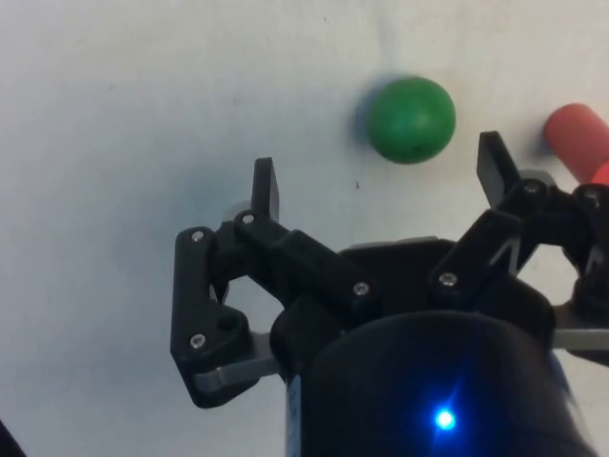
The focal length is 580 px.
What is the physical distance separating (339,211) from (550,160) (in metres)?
0.126

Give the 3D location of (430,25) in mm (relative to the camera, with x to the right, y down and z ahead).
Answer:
(62, -107, 291)

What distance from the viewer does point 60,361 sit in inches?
16.50

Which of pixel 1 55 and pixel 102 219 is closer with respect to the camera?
pixel 1 55

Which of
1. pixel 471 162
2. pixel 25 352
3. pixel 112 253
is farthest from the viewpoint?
pixel 25 352

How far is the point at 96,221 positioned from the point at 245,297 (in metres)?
0.106

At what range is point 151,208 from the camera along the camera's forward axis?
13.65 inches

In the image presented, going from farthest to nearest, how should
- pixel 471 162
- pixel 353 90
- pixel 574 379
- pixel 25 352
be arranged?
pixel 574 379 → pixel 25 352 → pixel 471 162 → pixel 353 90

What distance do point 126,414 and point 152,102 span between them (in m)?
0.264

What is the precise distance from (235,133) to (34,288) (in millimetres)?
174

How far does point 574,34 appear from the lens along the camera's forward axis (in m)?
0.297

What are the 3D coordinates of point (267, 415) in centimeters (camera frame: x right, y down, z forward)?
(-3.1, 14.1, 46.3)

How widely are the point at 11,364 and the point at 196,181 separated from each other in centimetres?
20.9

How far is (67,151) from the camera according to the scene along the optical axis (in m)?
0.324

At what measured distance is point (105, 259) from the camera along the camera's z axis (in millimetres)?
368

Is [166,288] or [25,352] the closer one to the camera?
[166,288]

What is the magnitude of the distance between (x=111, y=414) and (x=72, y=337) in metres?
0.086

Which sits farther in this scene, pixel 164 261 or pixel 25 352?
pixel 25 352

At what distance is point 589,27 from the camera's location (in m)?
0.295

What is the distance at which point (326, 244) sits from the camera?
36.6 centimetres

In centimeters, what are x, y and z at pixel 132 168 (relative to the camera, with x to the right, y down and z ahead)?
(-9.9, -4.0, 33.1)

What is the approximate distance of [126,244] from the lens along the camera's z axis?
1.186ft

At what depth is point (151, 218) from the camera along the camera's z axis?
0.351 metres
